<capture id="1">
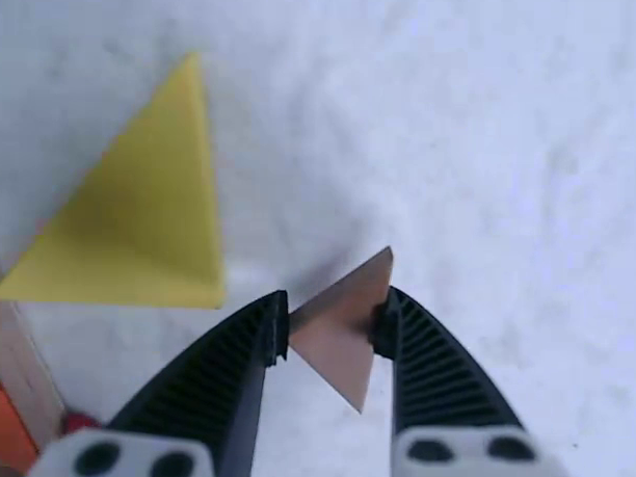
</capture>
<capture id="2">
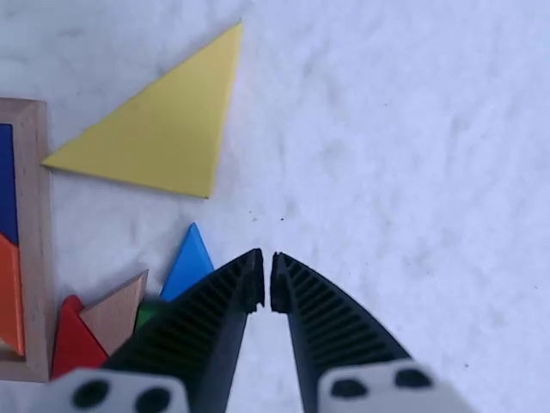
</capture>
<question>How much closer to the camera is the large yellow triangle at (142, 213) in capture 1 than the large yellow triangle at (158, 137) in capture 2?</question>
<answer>1.1 in.</answer>
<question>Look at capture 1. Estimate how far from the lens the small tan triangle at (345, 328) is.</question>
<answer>Approximately 4.7 in.</answer>
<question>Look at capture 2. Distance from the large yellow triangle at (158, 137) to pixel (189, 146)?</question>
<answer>Approximately 0.5 in.</answer>
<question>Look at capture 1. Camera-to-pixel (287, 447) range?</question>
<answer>Approximately 6.9 in.</answer>
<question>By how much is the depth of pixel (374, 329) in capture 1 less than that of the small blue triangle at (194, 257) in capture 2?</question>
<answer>1.7 in.</answer>
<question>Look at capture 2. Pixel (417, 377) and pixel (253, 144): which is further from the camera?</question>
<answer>Pixel (253, 144).</answer>
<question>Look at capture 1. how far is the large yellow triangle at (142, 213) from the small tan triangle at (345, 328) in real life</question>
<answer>Approximately 2.4 in.</answer>
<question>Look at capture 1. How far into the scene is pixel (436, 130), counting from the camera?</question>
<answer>Approximately 4.5 in.</answer>
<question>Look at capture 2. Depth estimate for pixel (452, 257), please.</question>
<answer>Approximately 6.7 in.</answer>
